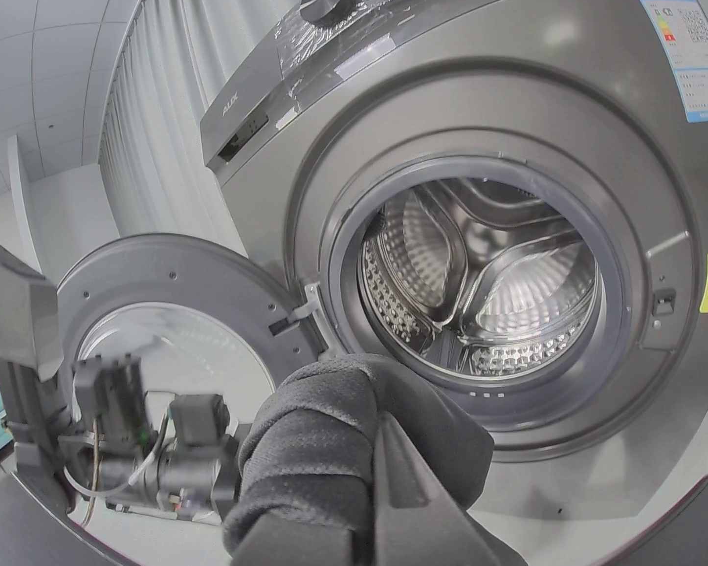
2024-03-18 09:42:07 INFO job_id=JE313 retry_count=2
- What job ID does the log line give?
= The job ID is JE313.
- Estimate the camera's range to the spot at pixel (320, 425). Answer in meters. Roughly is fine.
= 0.07
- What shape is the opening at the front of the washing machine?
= Round
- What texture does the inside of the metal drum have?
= Embossed, with raised bumps
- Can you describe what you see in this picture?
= A gripper holds a dark grey piece of fabric in front of a grey front-loading washing machine whose door is open, with a pale curtain behind it.
